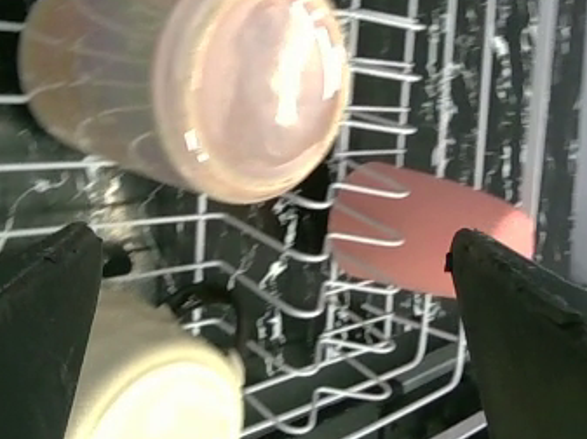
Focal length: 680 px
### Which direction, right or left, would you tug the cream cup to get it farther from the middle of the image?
left

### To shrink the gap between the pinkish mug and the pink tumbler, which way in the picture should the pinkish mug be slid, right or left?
right

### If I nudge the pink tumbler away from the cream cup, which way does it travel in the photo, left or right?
right

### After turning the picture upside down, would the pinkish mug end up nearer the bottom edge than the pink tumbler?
yes

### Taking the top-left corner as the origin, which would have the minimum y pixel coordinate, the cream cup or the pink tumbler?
the pink tumbler

